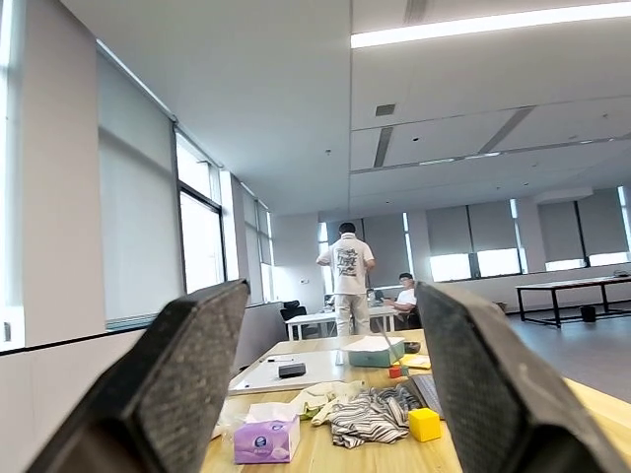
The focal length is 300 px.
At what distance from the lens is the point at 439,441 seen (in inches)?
20.93

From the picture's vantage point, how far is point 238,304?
87 millimetres

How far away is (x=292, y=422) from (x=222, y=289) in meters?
0.57

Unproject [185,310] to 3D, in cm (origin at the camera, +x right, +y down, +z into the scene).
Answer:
(-3.1, 1.2, 6.7)

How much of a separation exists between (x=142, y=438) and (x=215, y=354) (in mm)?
23

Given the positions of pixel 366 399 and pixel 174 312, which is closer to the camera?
pixel 174 312

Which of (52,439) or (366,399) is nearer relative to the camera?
(52,439)

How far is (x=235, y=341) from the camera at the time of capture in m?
0.09

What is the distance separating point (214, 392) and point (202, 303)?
0.075 feet

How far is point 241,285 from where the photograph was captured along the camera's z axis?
0.09 meters

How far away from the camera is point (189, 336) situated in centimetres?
6.5

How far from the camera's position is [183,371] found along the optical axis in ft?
0.21

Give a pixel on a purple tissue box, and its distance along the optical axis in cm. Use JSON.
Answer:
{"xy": [258, 440], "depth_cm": 54.7}

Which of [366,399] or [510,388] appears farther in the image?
[366,399]

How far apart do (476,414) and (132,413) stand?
65 mm

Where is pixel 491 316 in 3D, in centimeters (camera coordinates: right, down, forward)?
(3.6, 1.2, 6.5)

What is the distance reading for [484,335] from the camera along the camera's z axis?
0.199ft

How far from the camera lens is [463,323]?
0.216 ft
